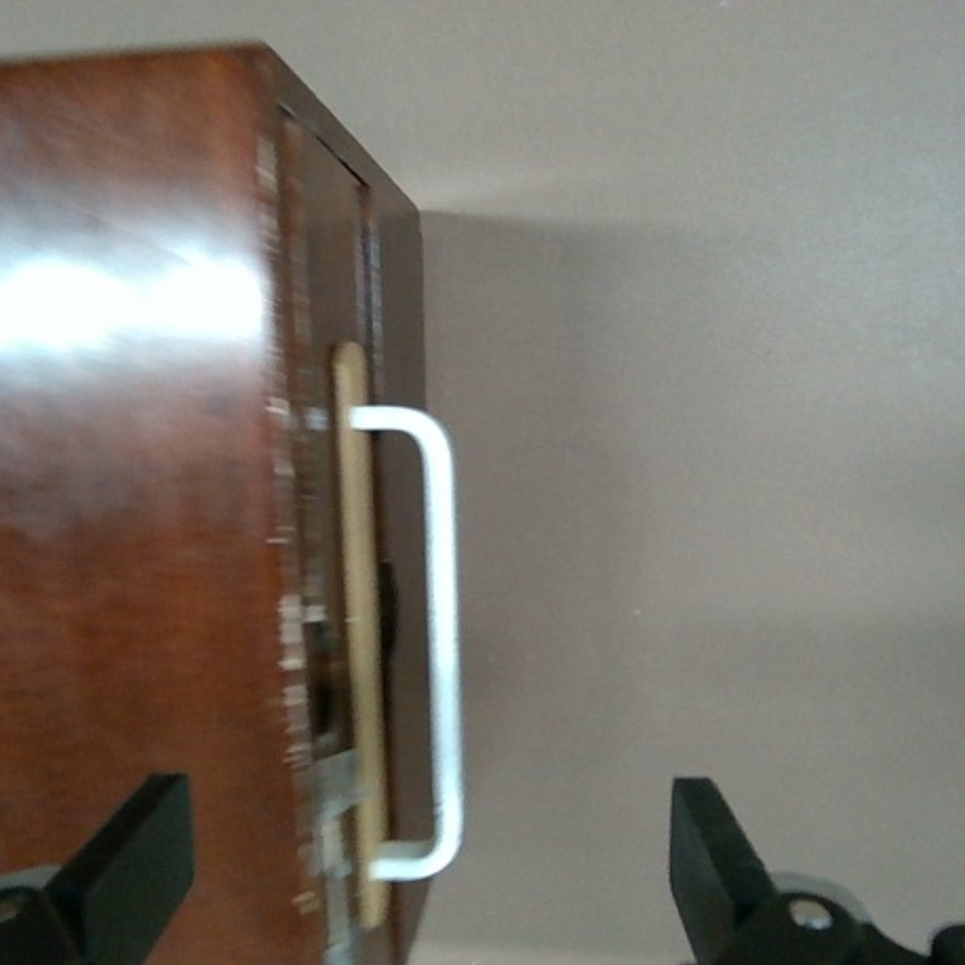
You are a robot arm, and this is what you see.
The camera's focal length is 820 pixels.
Operator: How far to the side of the end effector does the white handle lie?
Robot: 1.7cm to the left
Operator: Distance the end effector must still advance to draw even with the white handle?
A: 10.9cm
B: 6.6cm
C: 2.4cm
D: 4.0cm
Robot: A: 10.9cm
